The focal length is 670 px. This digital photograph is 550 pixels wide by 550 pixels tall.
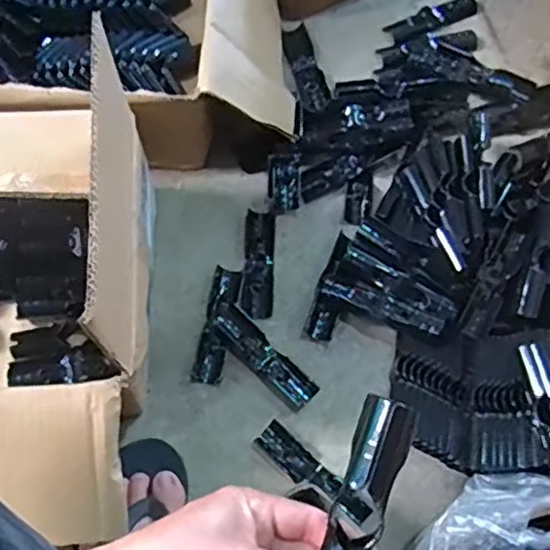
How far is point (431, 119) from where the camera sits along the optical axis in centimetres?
82.4

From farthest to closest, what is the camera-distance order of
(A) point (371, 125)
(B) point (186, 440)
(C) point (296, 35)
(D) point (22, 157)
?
(C) point (296, 35) → (A) point (371, 125) → (B) point (186, 440) → (D) point (22, 157)

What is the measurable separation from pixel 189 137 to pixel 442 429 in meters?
0.410

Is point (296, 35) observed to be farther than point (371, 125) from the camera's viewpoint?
Yes

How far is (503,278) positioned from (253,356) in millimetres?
267

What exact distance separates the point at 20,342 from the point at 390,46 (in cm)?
58.4

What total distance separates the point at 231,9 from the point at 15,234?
344mm

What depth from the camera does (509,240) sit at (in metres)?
0.705

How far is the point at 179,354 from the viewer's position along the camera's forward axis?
2.301 feet

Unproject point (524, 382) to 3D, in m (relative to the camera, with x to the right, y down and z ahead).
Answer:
(0.235, 0.102, 0.636)

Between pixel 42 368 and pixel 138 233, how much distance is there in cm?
17.8

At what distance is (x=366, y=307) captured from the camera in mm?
701

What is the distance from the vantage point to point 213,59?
0.693m

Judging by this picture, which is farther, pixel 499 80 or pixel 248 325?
pixel 499 80

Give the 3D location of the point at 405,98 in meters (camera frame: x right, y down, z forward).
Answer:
(0.155, -0.209, 0.811)

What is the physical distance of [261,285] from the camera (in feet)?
2.420

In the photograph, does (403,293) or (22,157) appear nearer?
(22,157)

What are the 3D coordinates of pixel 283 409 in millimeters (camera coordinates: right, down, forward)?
(9, 138, 679)

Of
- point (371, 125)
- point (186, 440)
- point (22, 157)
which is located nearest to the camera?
point (22, 157)

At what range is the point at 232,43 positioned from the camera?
0.732 metres

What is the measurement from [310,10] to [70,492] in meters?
0.646

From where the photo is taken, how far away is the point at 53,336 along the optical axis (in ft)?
2.216

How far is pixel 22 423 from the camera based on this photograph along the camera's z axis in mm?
539
